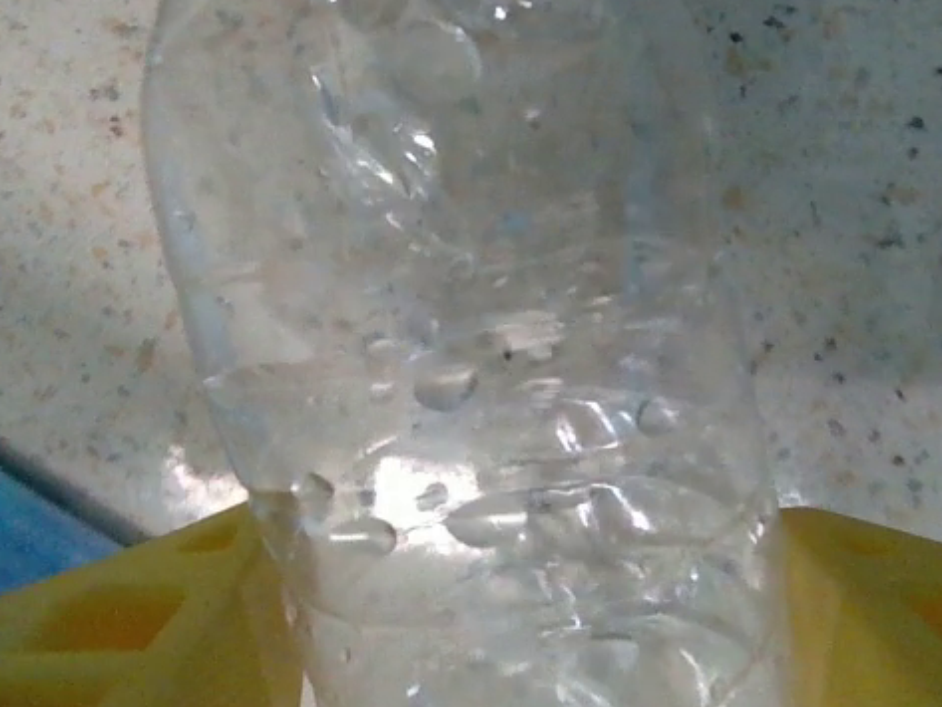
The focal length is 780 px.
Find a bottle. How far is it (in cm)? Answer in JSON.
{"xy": [429, 124], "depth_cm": 9.5}
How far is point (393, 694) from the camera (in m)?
0.085
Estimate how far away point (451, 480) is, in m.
0.086
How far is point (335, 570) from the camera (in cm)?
8.4
